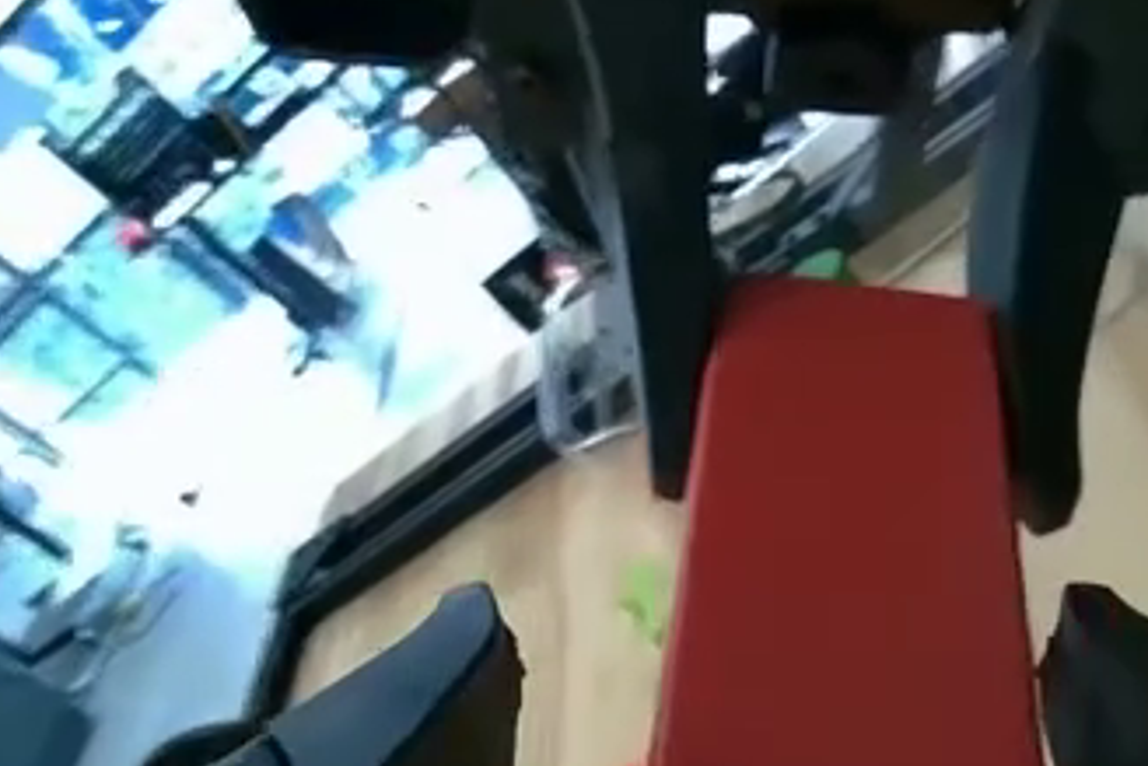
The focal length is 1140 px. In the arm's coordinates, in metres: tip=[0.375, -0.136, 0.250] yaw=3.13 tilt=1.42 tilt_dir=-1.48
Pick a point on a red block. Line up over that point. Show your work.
Red block: pixel (845, 760)
Spot straight below the gripper: (777, 648)
Offset right in the image ≈ 0.008 m
Offset up in the image ≈ -0.025 m
Image right, in the arm's axes = (cos(yaw), sin(yaw)) = (cos(3.13), sin(3.13)) = (-1.000, 0.012)
Image up, in the arm's axes = (-sin(yaw), cos(yaw)) = (-0.012, -1.000)
Move = offset right · image right + offset up · image up = 0.008 · (-1.000, 0.012) + (-0.025) · (-0.012, -1.000) = (-0.008, 0.025) m
Goal = tip + move = (0.375, -0.136) + (-0.008, 0.025) = (0.367, -0.111) m
Distance to move = √((-0.008)² + 0.025²) = 0.026 m
Already lined up (within 0.02 m)? 0.026 ≥ 0.02, so no
